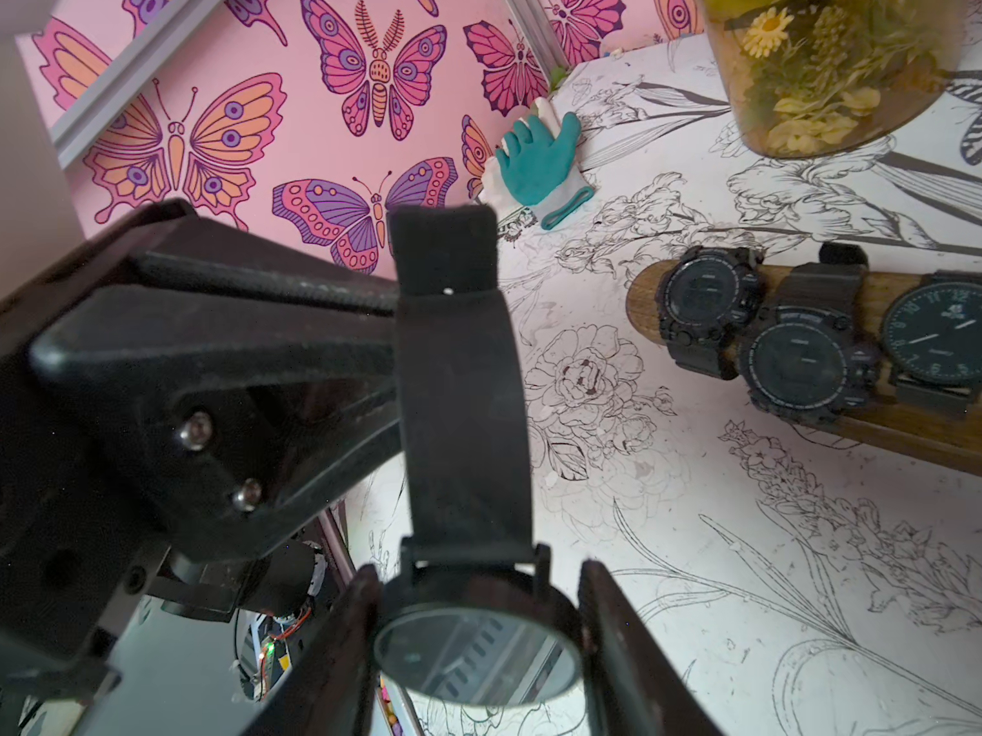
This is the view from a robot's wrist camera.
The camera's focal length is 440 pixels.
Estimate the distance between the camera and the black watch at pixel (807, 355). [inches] about 7.6 inches
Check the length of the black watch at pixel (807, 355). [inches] about 2.7 inches
